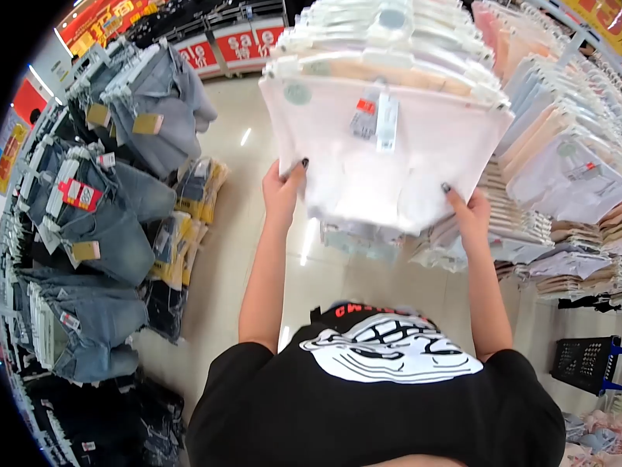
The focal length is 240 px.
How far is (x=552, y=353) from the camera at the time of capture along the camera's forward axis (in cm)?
91.7

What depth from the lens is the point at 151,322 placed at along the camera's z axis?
4.426ft

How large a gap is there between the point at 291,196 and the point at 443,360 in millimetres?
308

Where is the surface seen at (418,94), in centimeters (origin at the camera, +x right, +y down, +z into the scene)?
(10.6, -15.1, 20.6)

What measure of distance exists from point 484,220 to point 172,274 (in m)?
1.538

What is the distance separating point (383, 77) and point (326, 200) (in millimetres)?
210

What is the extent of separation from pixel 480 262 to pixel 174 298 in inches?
64.55

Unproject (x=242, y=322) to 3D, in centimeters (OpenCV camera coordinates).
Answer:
(-11.5, 13.9, 36.0)

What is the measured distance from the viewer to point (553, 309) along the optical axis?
0.989 m

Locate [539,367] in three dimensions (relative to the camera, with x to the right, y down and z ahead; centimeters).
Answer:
(164.7, 98.9, 94.2)

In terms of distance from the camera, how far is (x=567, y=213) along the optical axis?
299mm

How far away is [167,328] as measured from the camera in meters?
1.327

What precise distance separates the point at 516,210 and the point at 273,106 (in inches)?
22.63

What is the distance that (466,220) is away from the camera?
0.306 m

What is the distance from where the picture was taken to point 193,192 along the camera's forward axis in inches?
57.24

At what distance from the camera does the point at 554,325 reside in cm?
97.1

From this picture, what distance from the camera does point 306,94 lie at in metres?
0.256
